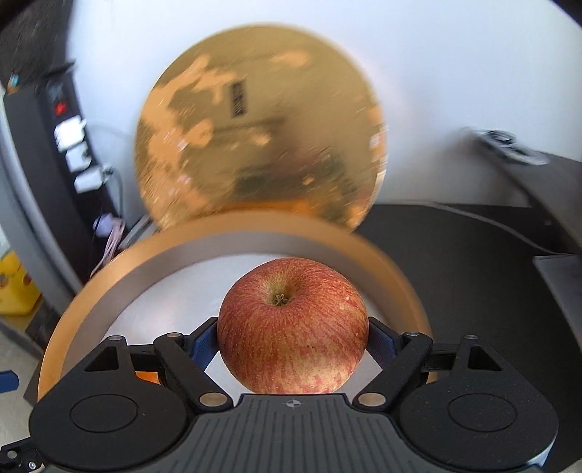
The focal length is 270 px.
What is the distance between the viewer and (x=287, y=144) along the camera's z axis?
33.9 cm

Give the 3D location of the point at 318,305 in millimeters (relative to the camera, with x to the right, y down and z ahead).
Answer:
(10, 21, 110)

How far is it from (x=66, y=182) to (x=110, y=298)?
0.302m

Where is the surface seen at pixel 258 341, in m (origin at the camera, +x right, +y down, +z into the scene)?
(-0.014, 0.034, 0.102)

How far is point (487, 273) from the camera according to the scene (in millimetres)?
295

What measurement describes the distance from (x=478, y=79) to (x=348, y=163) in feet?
1.054

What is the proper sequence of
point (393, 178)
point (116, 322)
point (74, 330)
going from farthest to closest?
point (393, 178)
point (116, 322)
point (74, 330)

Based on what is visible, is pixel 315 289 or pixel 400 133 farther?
pixel 400 133

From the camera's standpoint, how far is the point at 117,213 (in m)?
0.521

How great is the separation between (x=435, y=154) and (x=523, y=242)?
0.747 feet

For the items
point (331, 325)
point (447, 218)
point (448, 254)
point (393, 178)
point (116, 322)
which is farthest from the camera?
point (393, 178)

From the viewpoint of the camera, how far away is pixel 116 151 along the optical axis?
44.8 cm

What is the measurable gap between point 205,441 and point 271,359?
0.191ft

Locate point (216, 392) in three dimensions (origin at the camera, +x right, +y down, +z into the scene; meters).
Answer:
(-0.019, 0.035, 0.060)

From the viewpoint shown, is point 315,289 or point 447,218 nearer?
point 315,289

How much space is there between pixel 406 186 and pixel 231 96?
353 mm

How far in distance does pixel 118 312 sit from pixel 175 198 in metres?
0.187

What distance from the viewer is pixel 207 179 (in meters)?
0.364

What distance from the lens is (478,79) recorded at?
32.4 cm

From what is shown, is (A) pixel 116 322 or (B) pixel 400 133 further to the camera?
(B) pixel 400 133

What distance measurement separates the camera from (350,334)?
10.7 cm

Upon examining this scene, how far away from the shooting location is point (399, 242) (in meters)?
0.363

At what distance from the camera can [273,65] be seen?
0.299 meters
